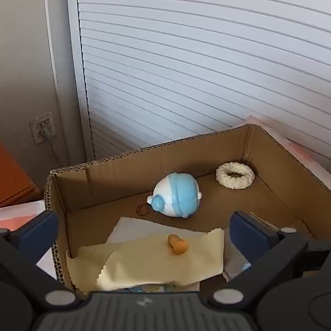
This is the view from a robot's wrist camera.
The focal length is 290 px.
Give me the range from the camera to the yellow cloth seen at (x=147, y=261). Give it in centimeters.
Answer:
20.9 centimeters
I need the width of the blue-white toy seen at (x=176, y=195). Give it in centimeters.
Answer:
4.7 centimeters
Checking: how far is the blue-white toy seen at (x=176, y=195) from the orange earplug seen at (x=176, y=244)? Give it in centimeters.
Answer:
5.1 centimeters
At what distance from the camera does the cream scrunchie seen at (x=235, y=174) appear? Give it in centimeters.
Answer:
34.2 centimeters
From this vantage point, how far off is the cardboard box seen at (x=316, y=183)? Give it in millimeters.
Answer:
244 millimeters
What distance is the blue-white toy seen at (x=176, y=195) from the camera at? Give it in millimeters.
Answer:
268 millimeters
